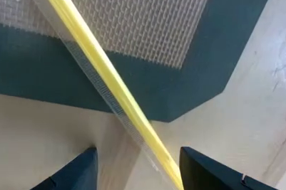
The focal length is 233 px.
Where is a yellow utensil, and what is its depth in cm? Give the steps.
Position in the image: (110, 94)
Opposite edges: (104, 101), (126, 86)
Apparent span = sqrt((126 - 104)^2 + (101 - 86)^2) = 27 px
Physical span: about 1.1 cm
Depth = focal length * physical span / apparent span = 233 * 1.1 / 27 = 9.5 cm
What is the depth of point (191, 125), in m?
0.112
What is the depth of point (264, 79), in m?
0.108
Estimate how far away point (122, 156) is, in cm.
11.2
